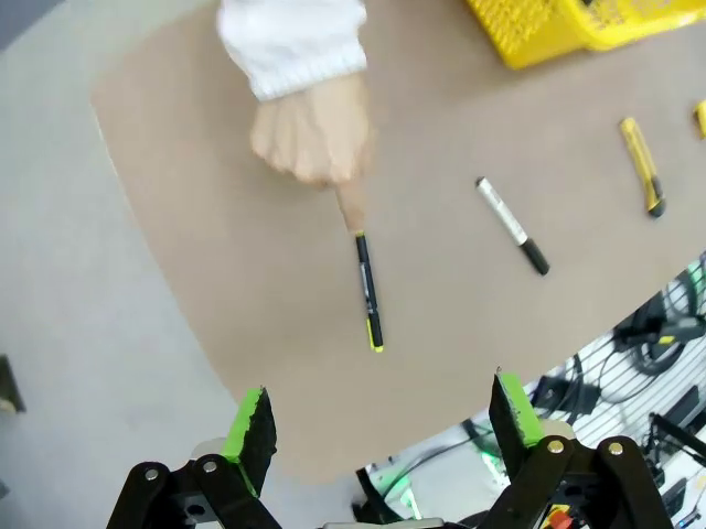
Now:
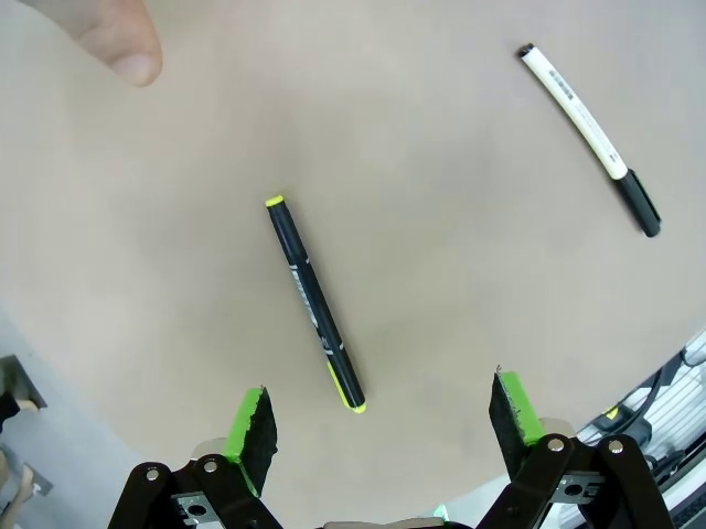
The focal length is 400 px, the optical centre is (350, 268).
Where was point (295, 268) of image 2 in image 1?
[363, 264]
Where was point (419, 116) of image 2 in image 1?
[428, 204]
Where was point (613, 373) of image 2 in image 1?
[525, 358]
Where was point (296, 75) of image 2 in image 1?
[378, 177]
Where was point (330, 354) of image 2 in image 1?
[370, 312]
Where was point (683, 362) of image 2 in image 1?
[599, 399]
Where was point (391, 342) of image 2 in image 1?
[401, 313]
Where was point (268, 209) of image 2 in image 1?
[357, 235]
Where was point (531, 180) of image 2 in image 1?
[476, 240]
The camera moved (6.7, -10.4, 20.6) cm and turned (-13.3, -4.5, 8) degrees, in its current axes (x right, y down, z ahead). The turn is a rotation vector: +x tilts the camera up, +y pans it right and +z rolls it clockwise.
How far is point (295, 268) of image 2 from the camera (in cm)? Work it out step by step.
Match in image 1: (363, 264)
Lens distortion: small
Corrected for the turn = (363, 264) rotated by (13.3, 4.5, -8) degrees = (388, 165)
Parallax in y = 165 - 268 = -103 px
Pixels from centre = 165 - 268 = -103 px
Depth = (focal length × move down - pixels from centre × move ahead) / parallax = (400 × (-10.4) - (-103) × 20.6) / (-103) = (-4160 - (-2121.8)) / (-103) = -2038.2 / (-103) = 19.8 cm
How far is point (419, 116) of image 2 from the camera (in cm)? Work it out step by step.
Match in image 1: (428, 204)
Lens distortion: too large to triangulate
Depth ≈ 17.9 cm
